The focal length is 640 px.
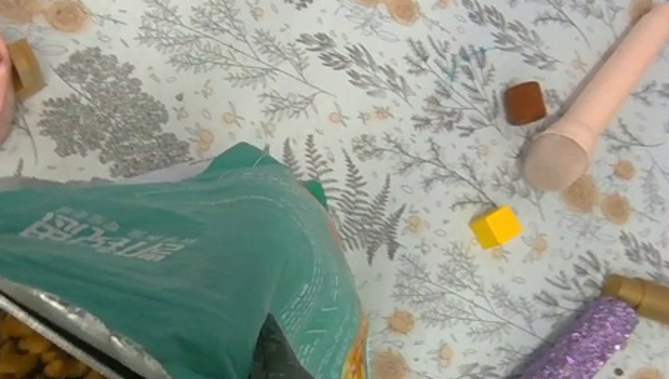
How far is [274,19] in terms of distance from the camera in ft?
1.778

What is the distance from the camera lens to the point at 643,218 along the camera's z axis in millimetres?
617

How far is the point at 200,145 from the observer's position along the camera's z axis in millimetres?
493

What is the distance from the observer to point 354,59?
557 mm

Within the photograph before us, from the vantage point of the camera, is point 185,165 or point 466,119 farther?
point 466,119

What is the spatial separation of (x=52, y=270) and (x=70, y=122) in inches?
15.36

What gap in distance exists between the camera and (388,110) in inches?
21.90

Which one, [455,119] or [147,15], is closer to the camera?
[147,15]

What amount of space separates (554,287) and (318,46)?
11.25 inches

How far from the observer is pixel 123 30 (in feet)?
1.626

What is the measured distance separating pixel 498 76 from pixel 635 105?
5.69 inches

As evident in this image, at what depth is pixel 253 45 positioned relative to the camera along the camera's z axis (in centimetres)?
53.0

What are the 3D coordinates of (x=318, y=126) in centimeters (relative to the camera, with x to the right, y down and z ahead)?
(-1.4, -5.0, 53.1)

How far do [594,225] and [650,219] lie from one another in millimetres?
61

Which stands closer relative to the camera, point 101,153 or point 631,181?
point 101,153

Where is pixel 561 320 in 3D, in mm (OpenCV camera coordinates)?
(191, 112, 562)

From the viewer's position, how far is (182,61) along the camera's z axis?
19.90 inches

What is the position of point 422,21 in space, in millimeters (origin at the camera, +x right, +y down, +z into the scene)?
(74, -146, 590)

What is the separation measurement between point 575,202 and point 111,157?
1.312ft

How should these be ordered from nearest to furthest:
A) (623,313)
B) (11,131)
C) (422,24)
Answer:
(11,131)
(623,313)
(422,24)

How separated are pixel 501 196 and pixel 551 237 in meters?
0.058

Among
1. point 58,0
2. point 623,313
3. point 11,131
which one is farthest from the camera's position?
point 623,313

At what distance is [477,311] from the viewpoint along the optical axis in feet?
1.763
